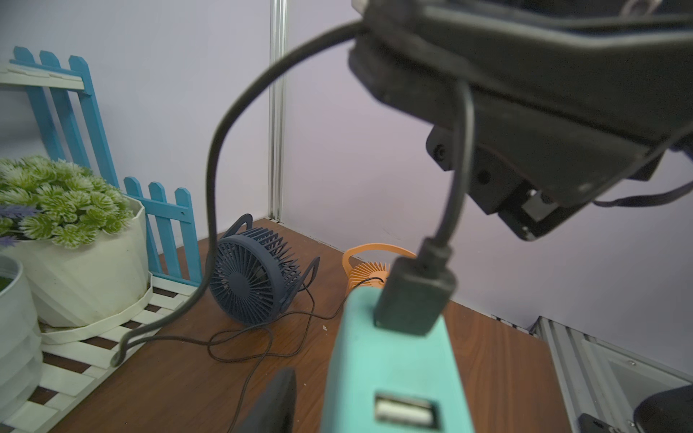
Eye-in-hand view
Q: Say the depth of the surface at <182, 226>.
Options: 35 centimeters | 25 centimeters | 18 centimeters
A: 35 centimeters
Q: Say the depth of the surface at <562, 350>.
Options: 42 centimeters | 28 centimeters
A: 42 centimeters
Q: Say the depth of the surface at <532, 279>.
Options: 23 centimeters | 101 centimeters | 48 centimeters
A: 48 centimeters
Q: Say the depth of the surface at <212, 398>.
Options: 43 centimeters | 27 centimeters
A: 27 centimeters
Q: Say the depth of the surface at <588, 313>.
Options: 97 centimeters | 22 centimeters | 10 centimeters | 46 centimeters
A: 46 centimeters
